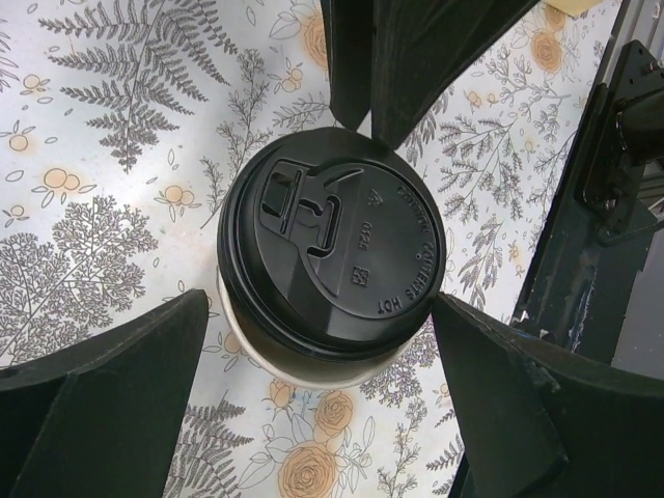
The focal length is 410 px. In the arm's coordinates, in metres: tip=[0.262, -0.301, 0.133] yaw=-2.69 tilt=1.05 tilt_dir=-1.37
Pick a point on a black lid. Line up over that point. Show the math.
Black lid: pixel (333, 233)
Where the gripper would land: (320, 301)
Gap right in the image ≈ -0.003 m
Gap up in the image ≈ 0.023 m
Image right, in the arm's axes = (cos(yaw), sin(yaw)) = (cos(-2.69), sin(-2.69)) = (-0.900, -0.436)
Image up, in the arm's axes = (-sin(yaw), cos(yaw)) = (0.436, -0.900)
Move = gap right × image right + gap up × image up = -0.003 × (-0.900, -0.436) + 0.023 × (0.436, -0.900) = (0.013, -0.019) m
Target = tip + move = (0.262, -0.301) + (0.013, -0.019) = (0.275, -0.320) m
Length of the move = √(0.013² + (-0.019)²) = 0.023 m
Lined up before moving (within 0.02 m)? 0.023 ≥ 0.02, so no
